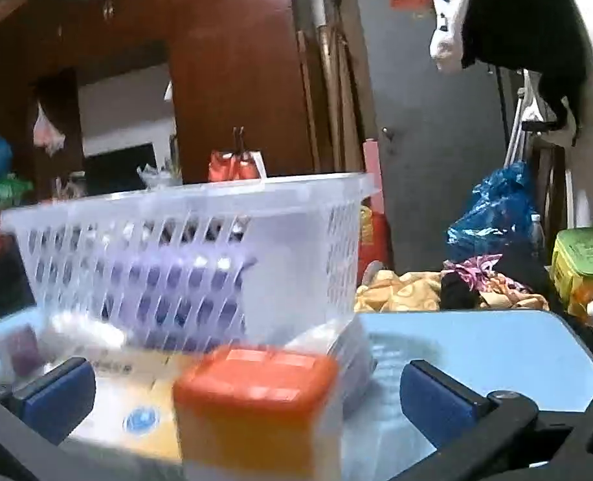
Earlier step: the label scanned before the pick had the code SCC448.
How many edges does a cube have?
A cube has twelve edges.
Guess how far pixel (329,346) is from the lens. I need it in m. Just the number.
0.3
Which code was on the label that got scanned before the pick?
The scanned label had the code SCC448.
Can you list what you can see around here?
I can see a slotted basket, an orange-topped container, a light blue tabletop, a blue plastic bag, some patterned cloth, a grey door and a brown cabinet.
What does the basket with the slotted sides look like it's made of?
It looks like it's made of translucent plastic.
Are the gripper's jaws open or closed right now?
They are open.
